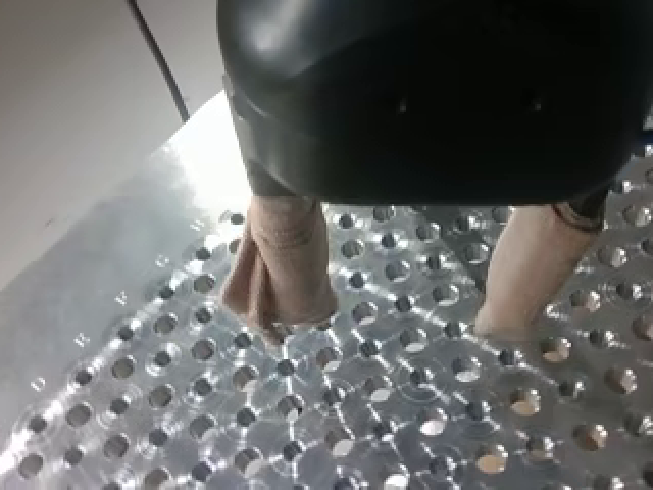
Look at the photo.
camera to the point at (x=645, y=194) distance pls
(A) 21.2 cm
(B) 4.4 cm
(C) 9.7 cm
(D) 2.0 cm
(A) 21.2 cm
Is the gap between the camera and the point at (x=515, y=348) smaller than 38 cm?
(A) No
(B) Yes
(B) Yes
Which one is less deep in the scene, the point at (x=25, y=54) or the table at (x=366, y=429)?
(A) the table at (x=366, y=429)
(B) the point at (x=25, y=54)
(A) the table at (x=366, y=429)
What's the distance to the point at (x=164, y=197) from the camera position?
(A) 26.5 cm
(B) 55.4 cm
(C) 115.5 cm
(A) 26.5 cm
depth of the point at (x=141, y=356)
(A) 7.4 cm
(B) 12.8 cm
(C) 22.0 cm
(C) 22.0 cm
